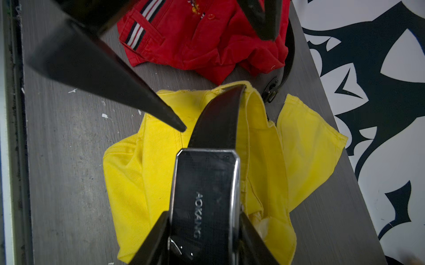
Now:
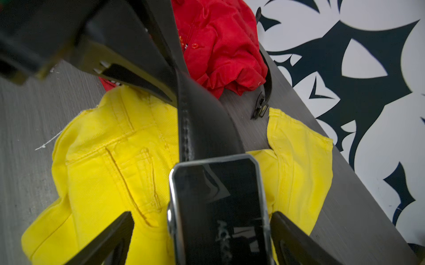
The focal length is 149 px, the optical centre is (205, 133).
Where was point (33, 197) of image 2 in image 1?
[66, 128]
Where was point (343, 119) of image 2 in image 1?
[365, 123]
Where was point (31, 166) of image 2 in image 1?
[64, 104]
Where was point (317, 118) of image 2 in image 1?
[336, 116]
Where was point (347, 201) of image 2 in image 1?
[334, 202]
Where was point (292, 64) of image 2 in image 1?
[327, 49]
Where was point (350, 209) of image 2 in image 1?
[334, 210]
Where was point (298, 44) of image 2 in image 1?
[340, 25]
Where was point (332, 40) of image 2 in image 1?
[383, 26]
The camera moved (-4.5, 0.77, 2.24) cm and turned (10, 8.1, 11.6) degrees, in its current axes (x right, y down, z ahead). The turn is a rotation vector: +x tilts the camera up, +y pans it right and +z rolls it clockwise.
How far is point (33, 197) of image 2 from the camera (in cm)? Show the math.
Match in image 1: (66, 128)
Lens distortion: small
Without the rotation = (66, 128) rotated by (-10, -8.1, -11.6) degrees = (20, 192)
Parallax in x = 20 - 33 = -13 px
Pixels from centre = 20 - 205 = -185 px
Depth = (focal length · move right - pixels from centre · move ahead) / parallax = (149 · (-4.5) - (-185) · 2.24) / (-13) = (-670.5 - (-414.4)) / (-13) = -256.1 / (-13) = 19.7 cm
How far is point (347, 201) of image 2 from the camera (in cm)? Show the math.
Match in image 1: (334, 202)
Lens distortion: small, but non-square pixels can throw off triangulation
Depth ≈ 35.4 cm
